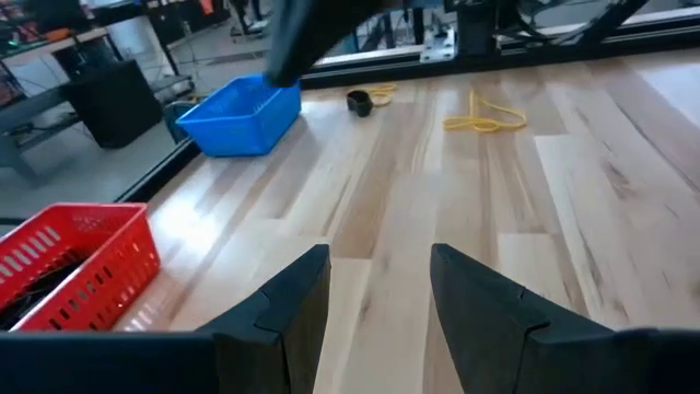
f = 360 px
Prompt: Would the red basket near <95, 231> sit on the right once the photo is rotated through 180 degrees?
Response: yes

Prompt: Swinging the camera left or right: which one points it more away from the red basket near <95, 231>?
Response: right

